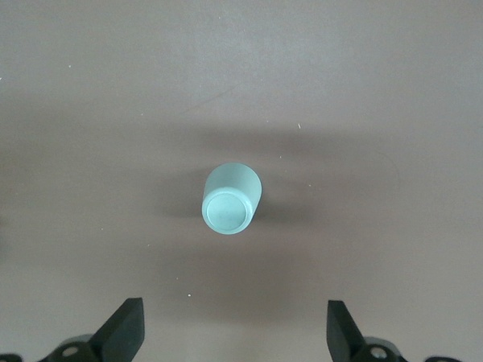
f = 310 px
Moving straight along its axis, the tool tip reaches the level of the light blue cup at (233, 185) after 185 millimetres.
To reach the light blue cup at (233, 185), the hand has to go left.
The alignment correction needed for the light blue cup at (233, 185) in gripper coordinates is 16 millimetres left and 48 millimetres up.
